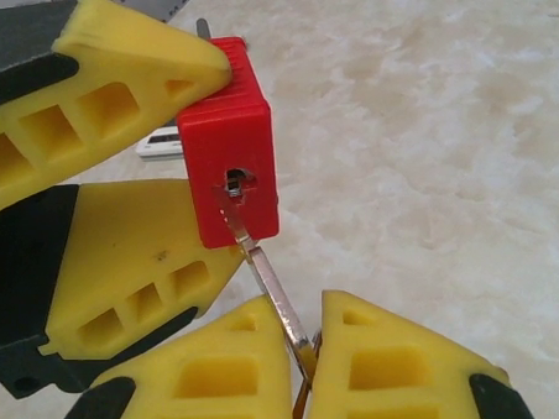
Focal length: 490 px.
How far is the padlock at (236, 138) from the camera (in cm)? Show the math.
Actual span ~ 1.9 cm
Endpoints: (183, 148), (271, 133)
Span in pixels = sqrt((271 - 183)**2 + (148 - 133)**2) = 89 px
Depth = focal length * actual span / span in pixels = 490 * 1.9 / 89 = 10.5 cm
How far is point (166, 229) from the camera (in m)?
0.130
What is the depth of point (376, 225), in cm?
34.6
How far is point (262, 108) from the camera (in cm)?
10.7
